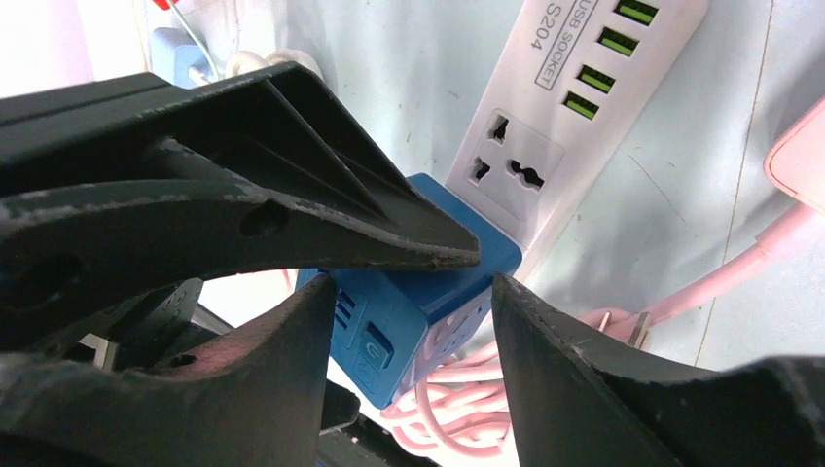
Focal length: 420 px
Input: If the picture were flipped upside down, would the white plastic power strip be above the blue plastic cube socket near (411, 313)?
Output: no
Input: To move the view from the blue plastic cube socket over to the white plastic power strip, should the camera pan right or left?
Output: right
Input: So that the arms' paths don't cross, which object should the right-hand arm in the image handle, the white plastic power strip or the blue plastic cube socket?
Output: the white plastic power strip
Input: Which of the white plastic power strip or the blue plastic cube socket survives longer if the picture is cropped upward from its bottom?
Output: the white plastic power strip
